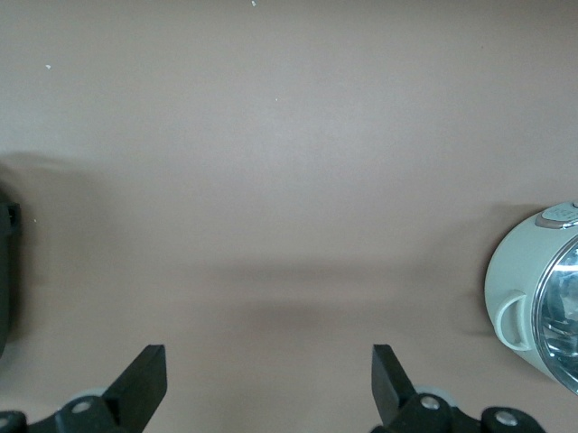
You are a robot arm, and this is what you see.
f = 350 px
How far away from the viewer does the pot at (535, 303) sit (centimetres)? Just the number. 42.4
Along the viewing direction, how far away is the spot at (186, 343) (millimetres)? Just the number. 572
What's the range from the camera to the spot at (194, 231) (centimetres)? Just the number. 55.5
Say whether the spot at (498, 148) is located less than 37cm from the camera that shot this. no
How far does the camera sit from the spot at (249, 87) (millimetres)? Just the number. 531
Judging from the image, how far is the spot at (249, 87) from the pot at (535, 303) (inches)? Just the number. 19.1
